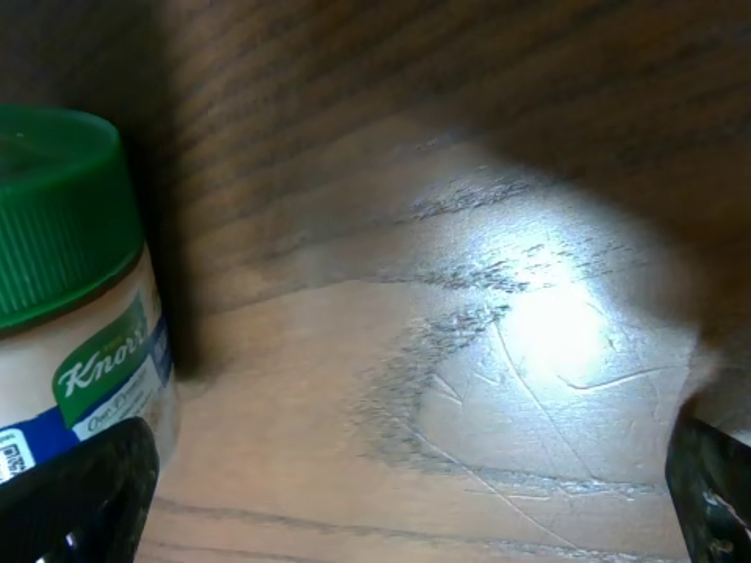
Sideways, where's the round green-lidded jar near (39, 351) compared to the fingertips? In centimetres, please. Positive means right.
-6.1

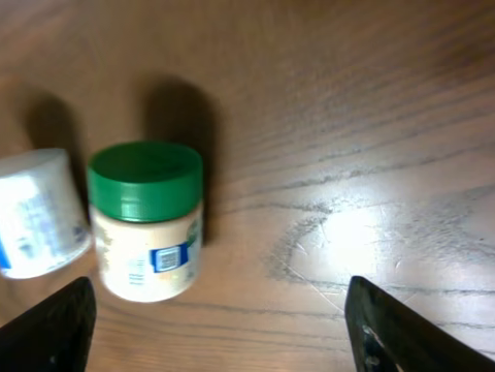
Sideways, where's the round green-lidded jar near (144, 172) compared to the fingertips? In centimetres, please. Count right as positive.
-3.9

